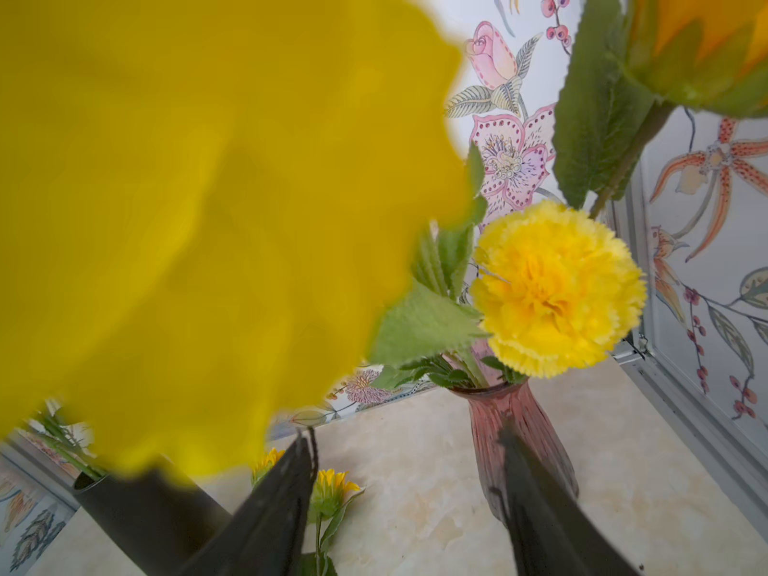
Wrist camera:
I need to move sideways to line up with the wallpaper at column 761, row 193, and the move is 302 mm right.
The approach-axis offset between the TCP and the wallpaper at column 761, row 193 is 216 mm.
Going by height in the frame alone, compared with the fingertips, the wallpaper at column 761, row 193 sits higher.
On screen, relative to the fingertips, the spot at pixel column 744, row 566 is lower.
